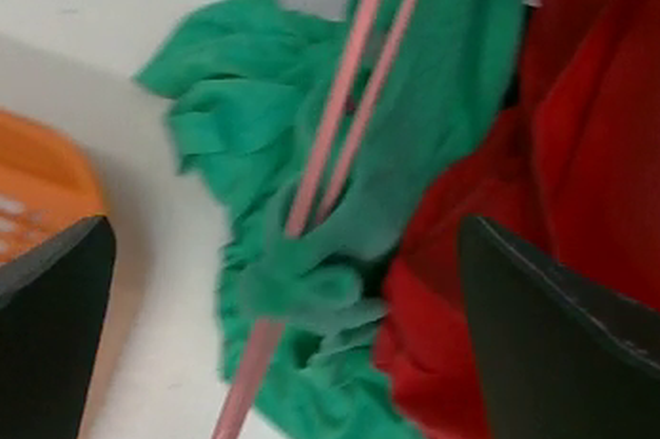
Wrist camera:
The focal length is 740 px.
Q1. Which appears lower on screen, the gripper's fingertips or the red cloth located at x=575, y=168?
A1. The gripper's fingertips.

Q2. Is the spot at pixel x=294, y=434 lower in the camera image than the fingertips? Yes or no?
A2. Yes.

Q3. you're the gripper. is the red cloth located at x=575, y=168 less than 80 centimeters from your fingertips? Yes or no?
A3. Yes.

